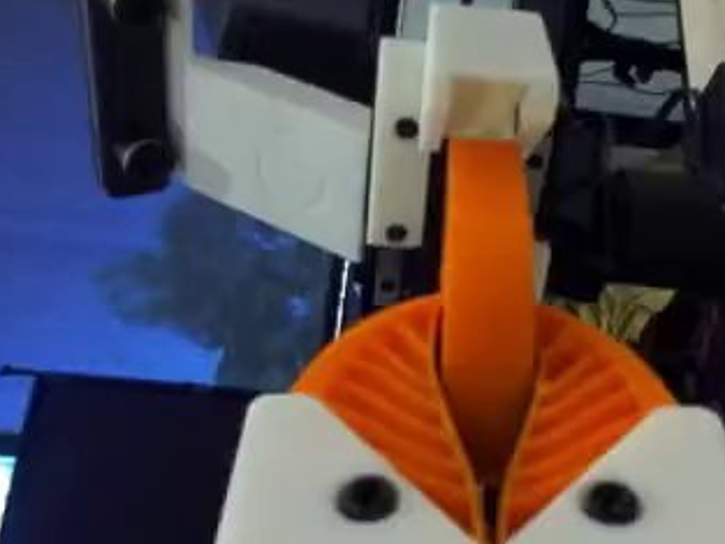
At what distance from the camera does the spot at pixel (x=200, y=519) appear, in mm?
1842
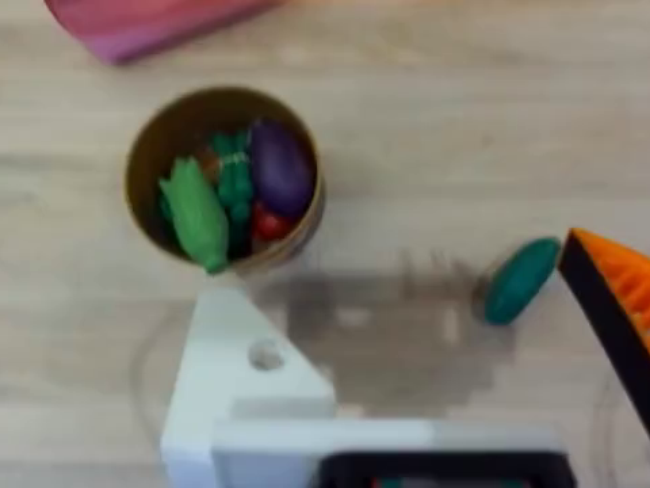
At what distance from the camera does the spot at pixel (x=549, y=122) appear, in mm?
478
